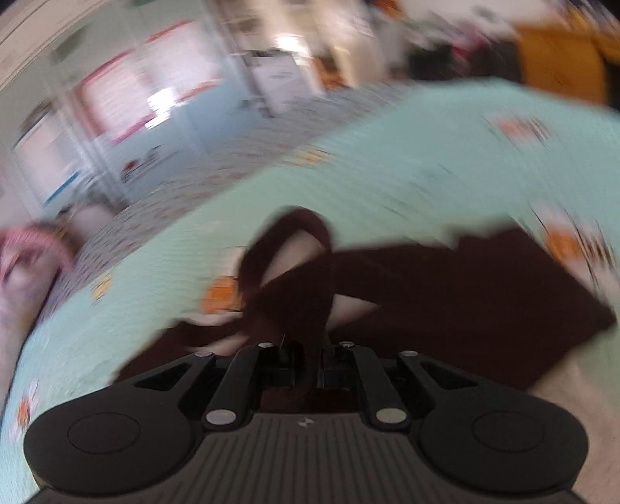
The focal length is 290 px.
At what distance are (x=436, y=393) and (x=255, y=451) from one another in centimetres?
4.9

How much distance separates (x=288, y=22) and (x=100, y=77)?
1.752 meters

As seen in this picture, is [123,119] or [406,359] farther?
[123,119]

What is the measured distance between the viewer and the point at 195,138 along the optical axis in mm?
1902

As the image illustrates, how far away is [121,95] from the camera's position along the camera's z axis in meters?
1.537

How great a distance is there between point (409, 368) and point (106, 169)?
238.1cm

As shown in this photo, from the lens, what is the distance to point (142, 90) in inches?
62.42

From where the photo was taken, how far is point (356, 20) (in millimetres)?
2073

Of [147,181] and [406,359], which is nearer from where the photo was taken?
[406,359]

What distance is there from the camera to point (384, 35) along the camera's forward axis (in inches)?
76.36

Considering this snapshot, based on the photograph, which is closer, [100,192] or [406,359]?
[406,359]

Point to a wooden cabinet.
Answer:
(558, 65)

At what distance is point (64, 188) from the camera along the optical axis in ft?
5.407

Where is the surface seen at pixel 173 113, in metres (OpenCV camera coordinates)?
(-0.965, -1.103, 1.755)

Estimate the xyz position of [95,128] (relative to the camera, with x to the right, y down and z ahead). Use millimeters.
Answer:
(-1567, -1011, 1566)

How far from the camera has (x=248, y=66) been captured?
1.785 meters

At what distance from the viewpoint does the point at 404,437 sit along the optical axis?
5.2 centimetres

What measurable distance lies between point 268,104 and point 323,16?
141.0 cm
